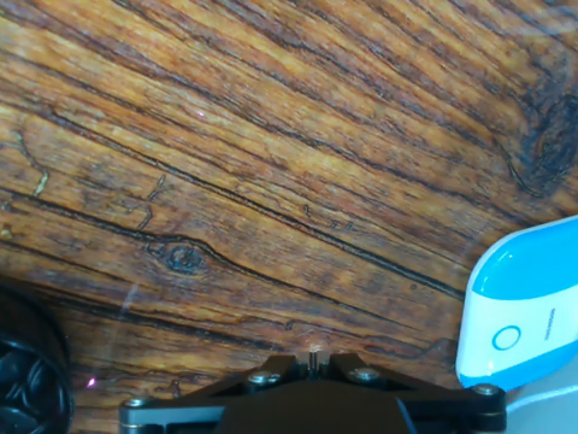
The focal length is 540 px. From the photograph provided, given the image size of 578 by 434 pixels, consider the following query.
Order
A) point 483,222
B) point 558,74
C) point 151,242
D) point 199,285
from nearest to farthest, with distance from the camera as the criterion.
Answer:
point 151,242
point 199,285
point 558,74
point 483,222

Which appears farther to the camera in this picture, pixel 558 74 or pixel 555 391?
pixel 555 391

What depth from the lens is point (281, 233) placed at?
1.185 feet

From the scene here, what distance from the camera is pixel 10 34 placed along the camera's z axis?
0.256 metres

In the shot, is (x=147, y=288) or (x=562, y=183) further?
(x=562, y=183)

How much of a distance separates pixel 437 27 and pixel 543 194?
18.9 cm

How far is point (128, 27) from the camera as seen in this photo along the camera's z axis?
0.895ft

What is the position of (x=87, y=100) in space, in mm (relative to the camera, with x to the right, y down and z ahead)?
(-101, -58, 281)

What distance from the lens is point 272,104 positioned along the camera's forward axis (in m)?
0.318

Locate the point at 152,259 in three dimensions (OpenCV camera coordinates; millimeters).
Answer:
(-82, 26, 334)

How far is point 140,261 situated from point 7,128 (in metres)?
0.102

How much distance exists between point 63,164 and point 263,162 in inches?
4.30

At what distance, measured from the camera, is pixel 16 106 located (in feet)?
0.887

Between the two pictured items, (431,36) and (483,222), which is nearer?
(431,36)

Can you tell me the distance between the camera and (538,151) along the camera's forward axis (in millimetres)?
418

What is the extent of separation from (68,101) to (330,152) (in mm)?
153

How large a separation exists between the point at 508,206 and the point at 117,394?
324 millimetres

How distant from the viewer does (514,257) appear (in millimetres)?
430

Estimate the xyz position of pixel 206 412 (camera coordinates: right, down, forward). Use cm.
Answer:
(-1.8, 4.2, 12.0)

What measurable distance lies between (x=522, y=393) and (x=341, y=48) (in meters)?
0.405

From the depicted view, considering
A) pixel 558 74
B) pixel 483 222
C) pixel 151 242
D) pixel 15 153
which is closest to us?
pixel 15 153

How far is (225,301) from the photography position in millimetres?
369

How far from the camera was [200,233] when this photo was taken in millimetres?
338
